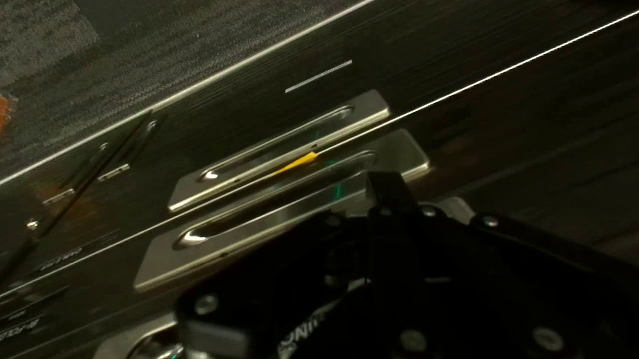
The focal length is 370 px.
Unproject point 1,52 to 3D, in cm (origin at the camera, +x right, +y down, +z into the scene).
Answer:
(-76.3, -30.8, 87.3)

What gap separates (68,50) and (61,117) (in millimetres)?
180

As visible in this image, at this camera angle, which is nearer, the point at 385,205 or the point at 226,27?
the point at 385,205

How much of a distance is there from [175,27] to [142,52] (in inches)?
4.19

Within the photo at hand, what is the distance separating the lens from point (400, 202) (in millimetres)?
137

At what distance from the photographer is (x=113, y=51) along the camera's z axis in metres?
0.896

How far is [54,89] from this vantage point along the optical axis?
923 millimetres

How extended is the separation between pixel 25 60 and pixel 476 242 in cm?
113.4

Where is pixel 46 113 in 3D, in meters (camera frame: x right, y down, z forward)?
(-0.713, -0.175, 0.950)

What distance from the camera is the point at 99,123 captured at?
0.977m

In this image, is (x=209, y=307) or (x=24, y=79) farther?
(x=24, y=79)

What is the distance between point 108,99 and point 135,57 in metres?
0.139

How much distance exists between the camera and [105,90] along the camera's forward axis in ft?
3.079

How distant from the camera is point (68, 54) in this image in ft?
2.916

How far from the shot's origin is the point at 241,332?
8.5cm

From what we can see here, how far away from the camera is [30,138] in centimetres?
97.6

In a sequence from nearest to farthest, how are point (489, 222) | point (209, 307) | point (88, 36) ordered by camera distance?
point (209, 307), point (489, 222), point (88, 36)

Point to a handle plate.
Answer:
(290, 215)
